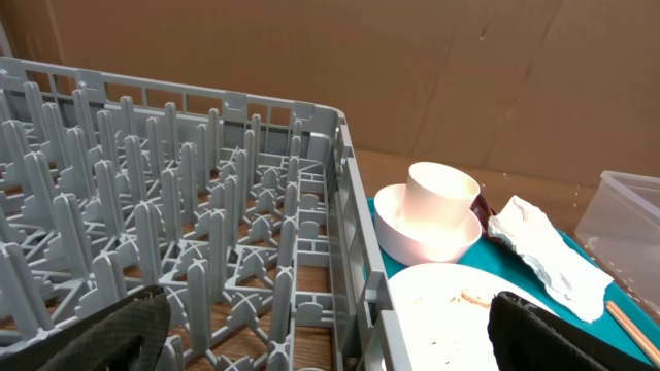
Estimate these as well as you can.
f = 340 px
- With x increasing rightward, is the step dx from the plate seen at 443,321 to the image centre positive?
- No
- If this photo were printed and then turned round through a full circle, which side would the white cup be on, right or left?
- Right
